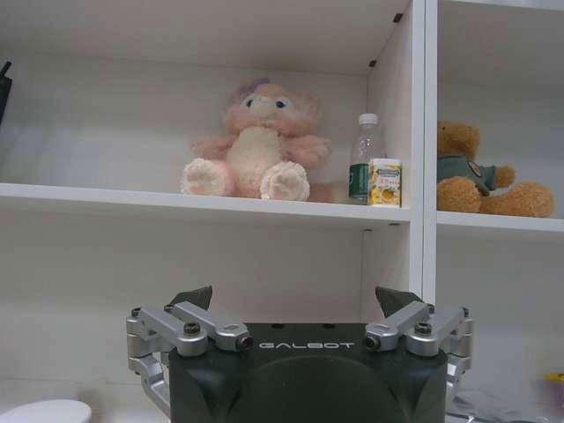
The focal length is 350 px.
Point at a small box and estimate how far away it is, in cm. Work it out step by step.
Position in the image: (384, 171)
Edges: (368, 183), (400, 183)
Apparent size = 400 - 368 = 32 px
Physical size: about 4.7 cm
Distance = focal length * physical size / apparent size = 350 * 4.7 / 32 = 51.4 cm
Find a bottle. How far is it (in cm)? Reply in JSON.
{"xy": [367, 147], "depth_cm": 59.2}
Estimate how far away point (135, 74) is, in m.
0.735
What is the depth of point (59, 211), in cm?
65.8
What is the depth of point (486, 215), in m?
0.488
